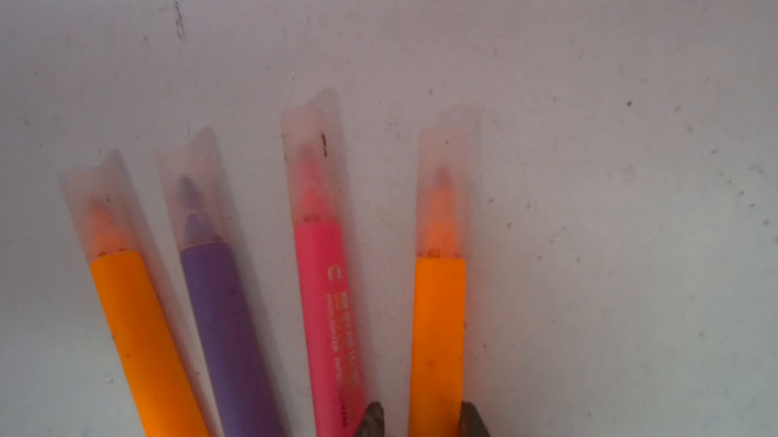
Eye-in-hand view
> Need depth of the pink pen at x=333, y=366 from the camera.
about 10.6 cm
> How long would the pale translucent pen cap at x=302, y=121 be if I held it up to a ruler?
about 3.7 cm
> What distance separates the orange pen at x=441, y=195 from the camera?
about 11.1 cm
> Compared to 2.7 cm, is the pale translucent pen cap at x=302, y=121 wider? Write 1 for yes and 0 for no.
0
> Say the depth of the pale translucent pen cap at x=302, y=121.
about 11.6 cm
